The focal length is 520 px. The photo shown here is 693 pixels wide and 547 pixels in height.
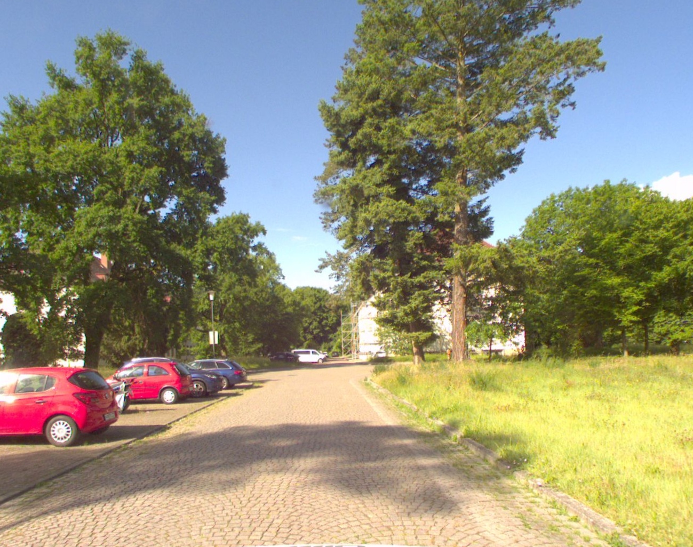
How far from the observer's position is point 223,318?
250 ft

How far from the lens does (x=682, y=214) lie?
35055mm

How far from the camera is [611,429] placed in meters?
8.00

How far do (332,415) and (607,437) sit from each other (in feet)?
20.5

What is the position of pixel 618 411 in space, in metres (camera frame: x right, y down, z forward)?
(5.44, 2.78, 10.48)

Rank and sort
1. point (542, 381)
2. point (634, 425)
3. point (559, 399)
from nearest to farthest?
1. point (634, 425)
2. point (559, 399)
3. point (542, 381)

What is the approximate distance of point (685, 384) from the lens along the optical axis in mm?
14795

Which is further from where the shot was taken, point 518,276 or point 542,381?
point 518,276

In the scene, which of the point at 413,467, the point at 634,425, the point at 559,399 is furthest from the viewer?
the point at 559,399

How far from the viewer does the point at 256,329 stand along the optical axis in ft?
254

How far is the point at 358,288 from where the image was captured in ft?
112

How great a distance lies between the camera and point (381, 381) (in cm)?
2242

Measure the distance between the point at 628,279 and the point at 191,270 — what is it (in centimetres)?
3212

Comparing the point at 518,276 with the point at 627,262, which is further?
the point at 627,262

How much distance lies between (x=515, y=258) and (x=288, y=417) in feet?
59.0

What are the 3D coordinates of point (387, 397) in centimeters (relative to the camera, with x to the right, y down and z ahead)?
(130, 412, 1692)

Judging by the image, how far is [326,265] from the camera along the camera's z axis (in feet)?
122

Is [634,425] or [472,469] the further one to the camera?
[634,425]

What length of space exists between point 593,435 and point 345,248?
27.2 meters

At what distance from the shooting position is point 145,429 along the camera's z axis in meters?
10.8

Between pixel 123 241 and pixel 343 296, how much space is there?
615 inches

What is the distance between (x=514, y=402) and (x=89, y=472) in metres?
9.30

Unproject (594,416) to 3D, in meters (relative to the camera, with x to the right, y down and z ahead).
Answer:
(4.40, 2.54, 9.26)
